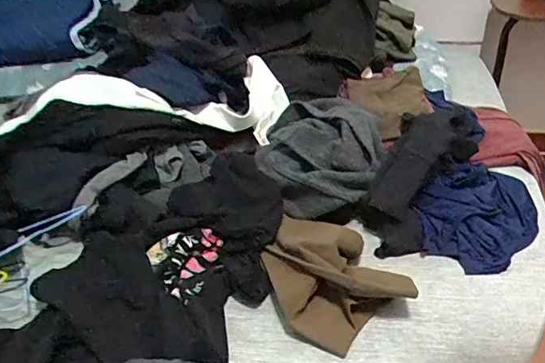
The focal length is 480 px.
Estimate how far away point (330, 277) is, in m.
0.689
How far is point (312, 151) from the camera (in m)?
0.839
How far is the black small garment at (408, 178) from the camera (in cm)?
87.8
